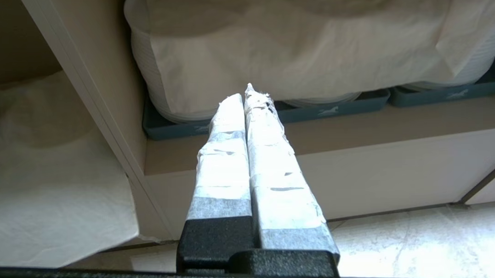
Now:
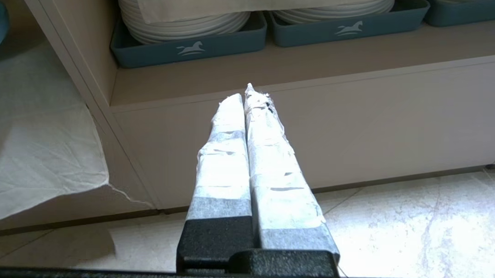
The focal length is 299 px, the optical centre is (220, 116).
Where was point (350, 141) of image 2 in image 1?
[332, 193]
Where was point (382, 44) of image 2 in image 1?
[354, 123]
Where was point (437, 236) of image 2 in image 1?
[405, 264]
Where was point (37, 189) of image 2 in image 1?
[85, 241]
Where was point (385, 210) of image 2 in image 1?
[364, 241]
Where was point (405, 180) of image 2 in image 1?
[380, 215]
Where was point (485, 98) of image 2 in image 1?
[435, 161]
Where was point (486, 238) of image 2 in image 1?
[444, 265]
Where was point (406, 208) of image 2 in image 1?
[381, 239]
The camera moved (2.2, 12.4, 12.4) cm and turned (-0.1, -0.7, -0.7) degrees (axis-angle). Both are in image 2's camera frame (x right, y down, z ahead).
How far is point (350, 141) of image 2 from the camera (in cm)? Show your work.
Match in image 1: (332, 193)
Lens distortion: small
Without the rotation = (332, 193) rotated by (0.1, 0.7, 0.7) degrees = (335, 194)
Parallax in y = 194 - 141 = 53 px
Pixels from centre = 194 - 116 = 78 px
Depth = (focal length * move down - pixels from centre * move ahead) / parallax = (299 * 12.4 - 78 * 12.4) / 53 = (3707.6 - 967.2) / 53 = 2740.4 / 53 = 51.7 cm
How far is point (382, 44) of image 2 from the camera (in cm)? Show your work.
Match in image 1: (354, 123)
Lens distortion: small
Without the rotation = (354, 123) rotated by (0.1, 0.7, 0.7) degrees = (358, 124)
Parallax in y = 124 - 44 = 80 px
Pixels from centre = 124 - 116 = 8 px
Depth = (focal length * move down - pixels from centre * move ahead) / parallax = (299 * 12.4 - 8 * 12.4) / 80 = (3707.6 - 99.2) / 80 = 3608.4 / 80 = 45.1 cm
